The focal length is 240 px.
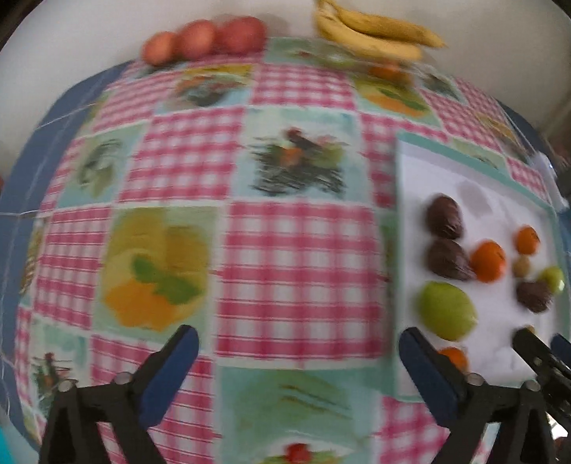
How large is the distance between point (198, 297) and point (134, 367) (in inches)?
3.27

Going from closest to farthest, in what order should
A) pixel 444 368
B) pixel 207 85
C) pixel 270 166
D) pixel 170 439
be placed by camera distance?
pixel 444 368 → pixel 170 439 → pixel 270 166 → pixel 207 85

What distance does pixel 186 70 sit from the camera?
0.29 metres

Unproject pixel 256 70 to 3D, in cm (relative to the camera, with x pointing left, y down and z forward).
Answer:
(4.3, -23.0, 28.7)

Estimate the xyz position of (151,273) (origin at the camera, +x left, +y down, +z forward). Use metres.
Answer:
(0.111, 0.031, 0.175)

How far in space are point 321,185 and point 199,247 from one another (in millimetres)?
116

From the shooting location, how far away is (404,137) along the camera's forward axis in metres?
0.21

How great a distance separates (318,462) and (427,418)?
0.313ft

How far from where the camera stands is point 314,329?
16.1 centimetres

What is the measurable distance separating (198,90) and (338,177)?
0.22m

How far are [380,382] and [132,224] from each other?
9.80 inches

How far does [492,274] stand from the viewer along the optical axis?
0.495ft

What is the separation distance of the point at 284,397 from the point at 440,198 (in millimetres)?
201

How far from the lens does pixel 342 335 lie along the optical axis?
0.523 ft

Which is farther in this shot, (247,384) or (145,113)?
(145,113)

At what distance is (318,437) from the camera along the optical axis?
0.409ft

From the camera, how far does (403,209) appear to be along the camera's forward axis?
19.9 cm

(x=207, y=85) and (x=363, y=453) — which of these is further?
(x=207, y=85)

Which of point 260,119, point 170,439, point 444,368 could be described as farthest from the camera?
point 260,119

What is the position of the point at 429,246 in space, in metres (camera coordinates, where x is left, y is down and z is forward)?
(-0.115, 0.009, 0.168)

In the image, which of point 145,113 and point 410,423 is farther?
point 145,113

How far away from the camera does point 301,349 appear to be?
15.5cm

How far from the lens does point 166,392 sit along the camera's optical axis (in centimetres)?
6.7
